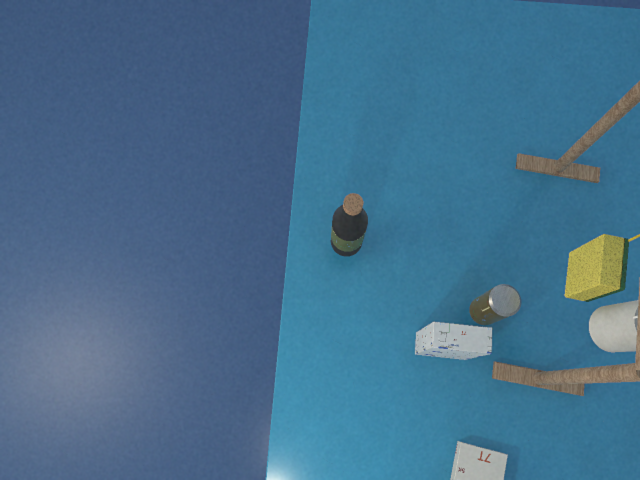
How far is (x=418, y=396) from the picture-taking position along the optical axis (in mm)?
1028

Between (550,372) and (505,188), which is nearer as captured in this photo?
(550,372)

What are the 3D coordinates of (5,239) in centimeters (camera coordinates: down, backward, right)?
(-0.1, -172.9, -93.8)

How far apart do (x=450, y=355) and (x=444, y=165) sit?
0.38 m

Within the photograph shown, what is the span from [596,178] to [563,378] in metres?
0.43

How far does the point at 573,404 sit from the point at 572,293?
0.28 m

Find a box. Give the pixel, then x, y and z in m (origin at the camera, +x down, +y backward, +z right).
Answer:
(453, 341), at (0.155, -0.887, 0.204)

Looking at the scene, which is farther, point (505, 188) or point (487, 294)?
point (505, 188)

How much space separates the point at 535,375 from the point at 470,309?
15.7 cm

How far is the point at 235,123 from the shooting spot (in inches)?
71.91

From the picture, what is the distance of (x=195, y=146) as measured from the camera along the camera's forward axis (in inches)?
71.11

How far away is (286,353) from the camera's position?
104.7 centimetres

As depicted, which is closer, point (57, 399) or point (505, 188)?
point (505, 188)

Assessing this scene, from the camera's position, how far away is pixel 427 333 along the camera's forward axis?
36.95 inches

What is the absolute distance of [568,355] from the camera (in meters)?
1.05

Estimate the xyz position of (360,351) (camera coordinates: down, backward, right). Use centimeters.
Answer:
(20.1, -104.8, 7.3)

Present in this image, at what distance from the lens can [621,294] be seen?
1075 mm

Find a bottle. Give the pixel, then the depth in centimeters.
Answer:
(349,226), 93.4 centimeters

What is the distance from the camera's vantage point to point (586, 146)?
100.6cm
